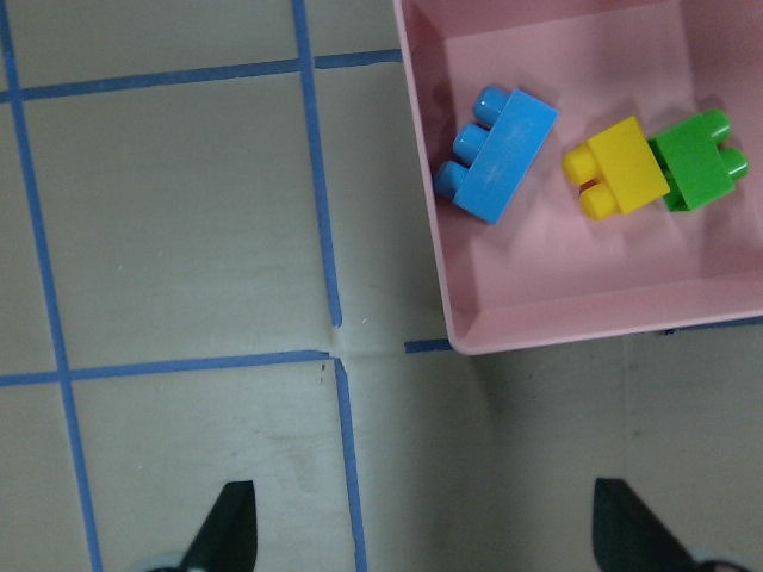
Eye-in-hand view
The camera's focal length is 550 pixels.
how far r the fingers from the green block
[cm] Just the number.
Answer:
36.0
